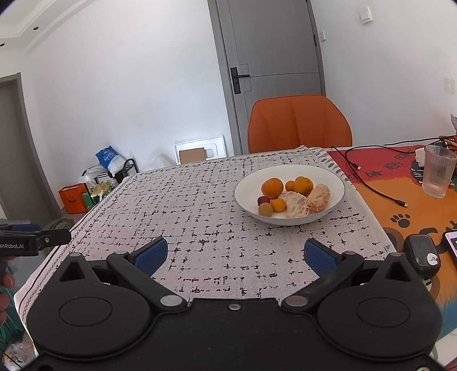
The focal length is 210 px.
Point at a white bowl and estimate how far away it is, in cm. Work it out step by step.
Position in the image: (337, 183)
Edge pixels: (234, 198), (345, 192)
Apparent size = √((345 − 234)² + (198 − 192)²) = 111 px
Actual size ≈ 19.8 cm
Distance = focal length × actual size / apparent size = 210 × 19.8 / 111 = 37.5 cm
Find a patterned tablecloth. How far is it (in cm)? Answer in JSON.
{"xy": [200, 211], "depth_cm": 43.1}
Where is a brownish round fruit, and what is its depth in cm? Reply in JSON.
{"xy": [266, 210], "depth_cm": 35.7}
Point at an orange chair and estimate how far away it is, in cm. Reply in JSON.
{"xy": [298, 124], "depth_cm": 91.2}
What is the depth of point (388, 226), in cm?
29.3
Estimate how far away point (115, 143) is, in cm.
191.5
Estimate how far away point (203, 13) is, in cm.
135.4
